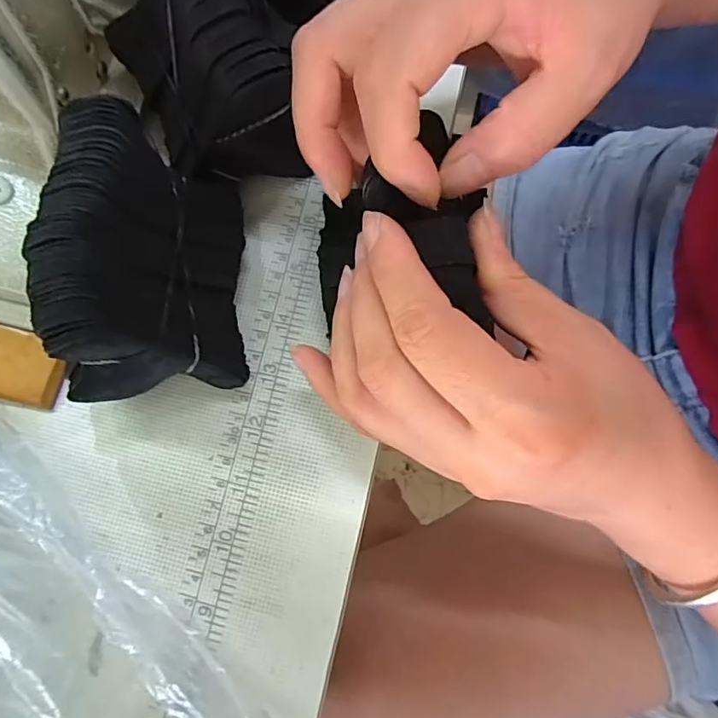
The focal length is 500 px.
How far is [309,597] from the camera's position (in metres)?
0.212

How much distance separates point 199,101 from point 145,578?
0.201 meters

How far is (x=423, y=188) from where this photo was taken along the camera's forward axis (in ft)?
0.526

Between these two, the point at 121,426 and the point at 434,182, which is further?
the point at 121,426

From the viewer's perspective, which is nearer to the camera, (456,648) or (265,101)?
(265,101)

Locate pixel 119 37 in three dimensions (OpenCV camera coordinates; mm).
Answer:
(-110, -147, 223)

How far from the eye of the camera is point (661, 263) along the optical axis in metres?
0.357

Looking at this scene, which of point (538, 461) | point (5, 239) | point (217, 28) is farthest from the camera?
point (5, 239)

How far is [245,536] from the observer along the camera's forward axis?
21.8 centimetres

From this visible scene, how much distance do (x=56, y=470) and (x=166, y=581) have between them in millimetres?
72

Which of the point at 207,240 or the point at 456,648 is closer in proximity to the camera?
the point at 207,240

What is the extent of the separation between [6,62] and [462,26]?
168 mm

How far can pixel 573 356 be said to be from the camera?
0.538 ft

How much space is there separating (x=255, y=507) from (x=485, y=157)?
0.166 metres

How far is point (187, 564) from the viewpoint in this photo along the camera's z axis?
0.216 meters

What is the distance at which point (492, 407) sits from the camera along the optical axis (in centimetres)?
14.2

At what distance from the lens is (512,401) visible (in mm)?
140

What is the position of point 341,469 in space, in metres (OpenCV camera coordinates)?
(-0.008, 0.048, 0.222)

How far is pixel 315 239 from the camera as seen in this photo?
0.244 m

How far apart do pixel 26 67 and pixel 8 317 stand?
109mm

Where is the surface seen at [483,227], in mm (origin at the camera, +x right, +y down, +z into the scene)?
(41, -45, 172)

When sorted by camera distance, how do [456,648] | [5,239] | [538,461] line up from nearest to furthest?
[538,461] → [5,239] → [456,648]

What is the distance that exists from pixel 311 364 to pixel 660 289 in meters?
0.276
